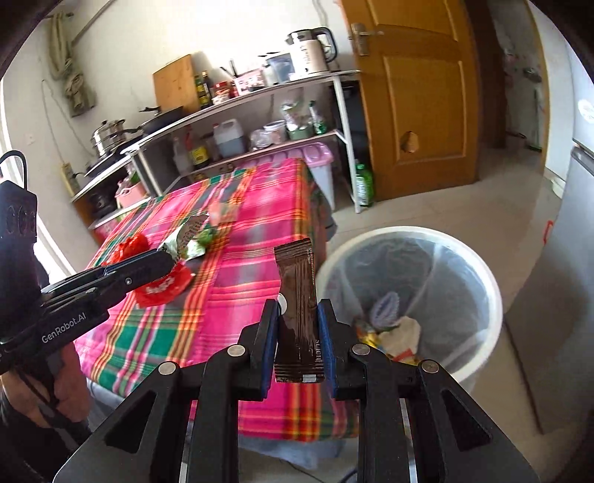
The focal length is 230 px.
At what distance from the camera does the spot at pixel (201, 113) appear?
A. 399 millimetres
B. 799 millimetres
B. 799 millimetres
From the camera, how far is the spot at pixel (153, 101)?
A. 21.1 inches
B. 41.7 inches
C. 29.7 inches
B. 41.7 inches
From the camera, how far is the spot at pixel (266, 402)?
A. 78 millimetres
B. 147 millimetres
B. 147 millimetres
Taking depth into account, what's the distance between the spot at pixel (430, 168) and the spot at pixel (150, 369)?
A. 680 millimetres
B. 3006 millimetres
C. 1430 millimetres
C. 1430 millimetres
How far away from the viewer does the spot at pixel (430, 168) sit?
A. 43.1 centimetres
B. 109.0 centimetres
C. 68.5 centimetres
B. 109.0 centimetres
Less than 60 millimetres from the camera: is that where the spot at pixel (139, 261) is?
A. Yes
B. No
B. No
